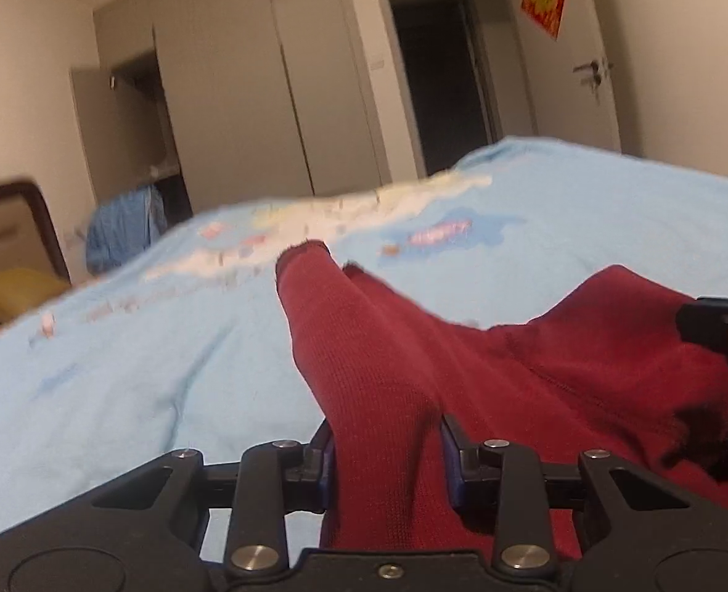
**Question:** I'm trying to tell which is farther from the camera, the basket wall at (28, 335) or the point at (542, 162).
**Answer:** I don't see the basket wall anywhere in the frame.

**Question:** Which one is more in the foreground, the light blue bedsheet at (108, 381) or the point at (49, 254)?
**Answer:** the light blue bedsheet at (108, 381)

